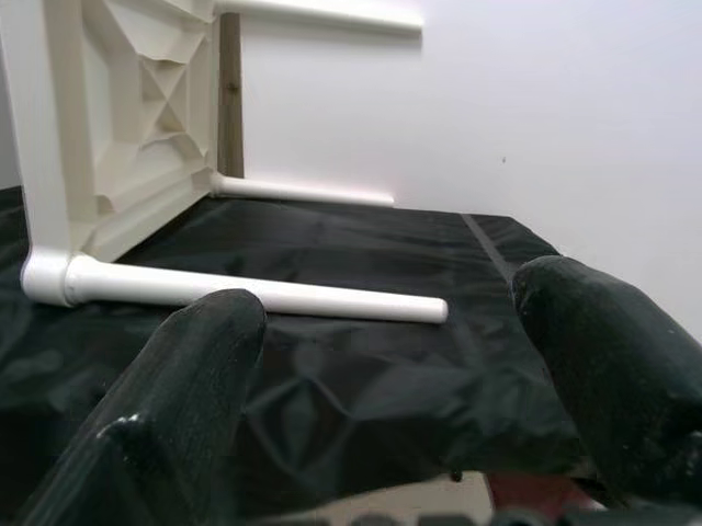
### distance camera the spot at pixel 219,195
About 92 cm.

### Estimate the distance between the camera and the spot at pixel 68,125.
About 40 cm.

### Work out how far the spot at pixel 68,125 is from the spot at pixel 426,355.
About 38 cm.

